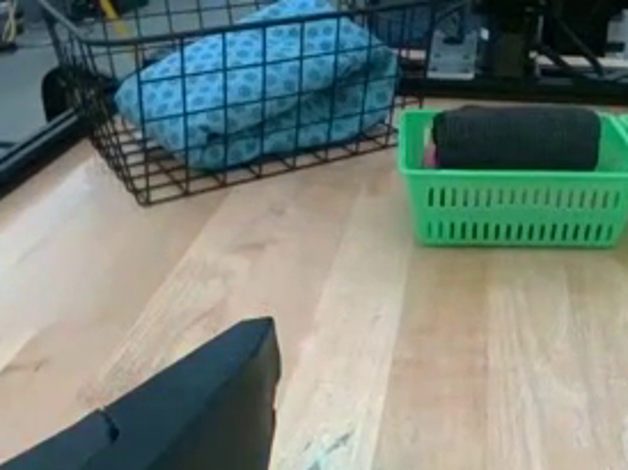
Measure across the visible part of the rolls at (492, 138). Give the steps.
Physical size ≈ 10.9 cm
Opposite edges: (432, 138), (599, 138)
Size in pixels = 599 − 432 = 167 px
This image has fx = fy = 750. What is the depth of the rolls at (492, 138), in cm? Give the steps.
Depth = focal length × physical size ÷ size in pixels = 750 × 10.9 ÷ 167 = 49.0 cm
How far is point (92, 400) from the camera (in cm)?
35.2
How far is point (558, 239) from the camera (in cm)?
47.6
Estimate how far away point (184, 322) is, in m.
0.41
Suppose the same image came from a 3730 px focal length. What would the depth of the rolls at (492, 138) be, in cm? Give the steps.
Depth = focal length × physical size ÷ size in pixels = 3730 × 10.9 ÷ 167 = 243.5 cm
